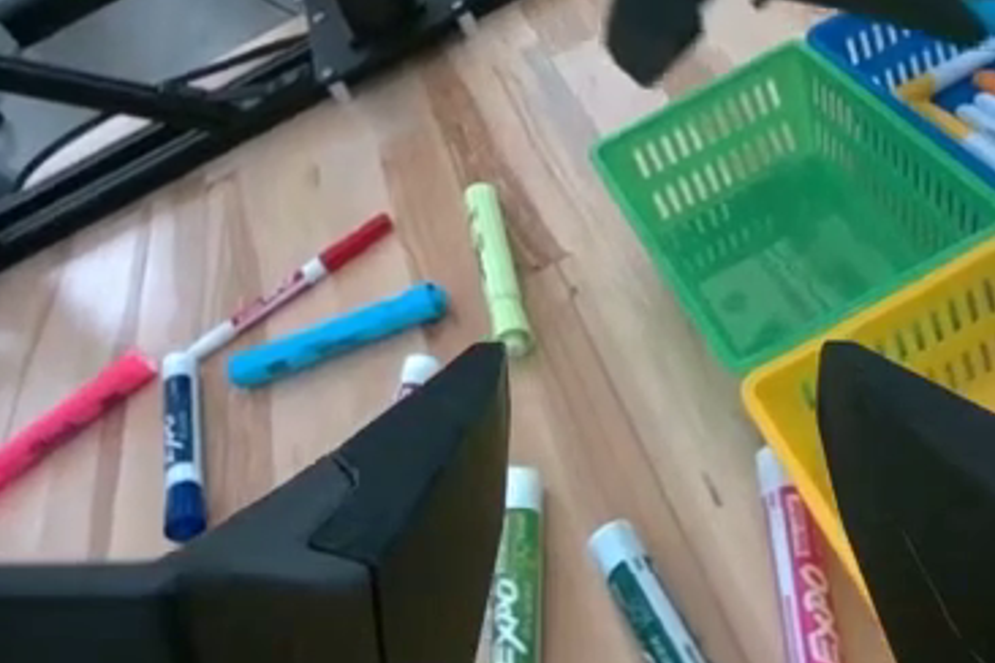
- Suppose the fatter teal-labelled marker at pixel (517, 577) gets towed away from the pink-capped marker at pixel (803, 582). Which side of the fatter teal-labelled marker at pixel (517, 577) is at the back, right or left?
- right
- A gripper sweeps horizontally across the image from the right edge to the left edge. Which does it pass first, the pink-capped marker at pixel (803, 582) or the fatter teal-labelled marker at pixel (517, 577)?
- the pink-capped marker
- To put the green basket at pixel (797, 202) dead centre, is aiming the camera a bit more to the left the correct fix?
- no
